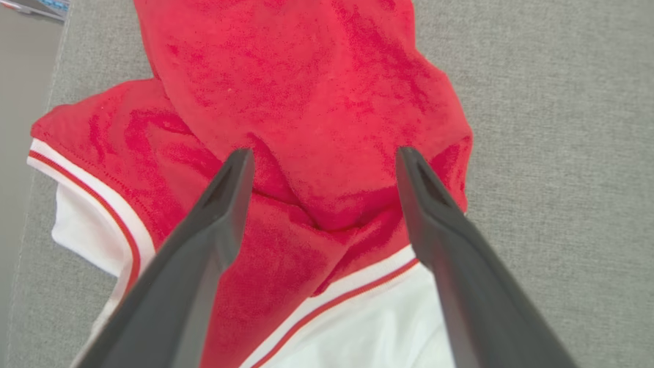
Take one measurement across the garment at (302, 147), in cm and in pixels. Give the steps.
True span ≈ 23.0 cm
Endpoints: (32, 128), (467, 159)
Span in pixels = √((467 - 32)² + (159 - 128)²) = 436 px
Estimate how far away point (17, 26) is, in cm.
63.5
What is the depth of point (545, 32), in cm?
20.5
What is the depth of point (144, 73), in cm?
21.9
